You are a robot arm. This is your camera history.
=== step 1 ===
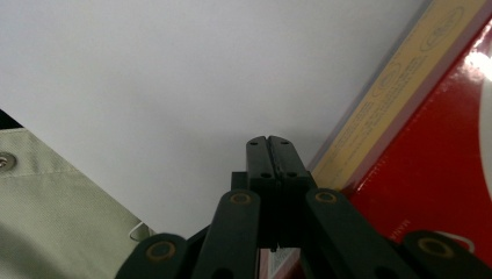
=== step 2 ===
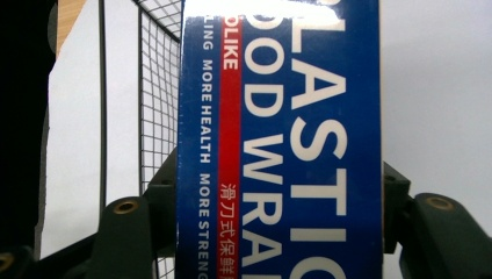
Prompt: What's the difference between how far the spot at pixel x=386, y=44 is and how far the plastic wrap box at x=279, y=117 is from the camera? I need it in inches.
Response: around 6.8 inches

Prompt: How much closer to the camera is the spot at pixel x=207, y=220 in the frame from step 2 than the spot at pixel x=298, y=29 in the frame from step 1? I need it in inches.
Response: 3.0 inches

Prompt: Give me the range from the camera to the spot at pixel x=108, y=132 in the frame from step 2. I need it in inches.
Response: around 12.4 inches

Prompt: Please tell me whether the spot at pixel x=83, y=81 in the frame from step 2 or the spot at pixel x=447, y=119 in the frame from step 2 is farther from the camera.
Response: the spot at pixel x=83, y=81 in the frame from step 2

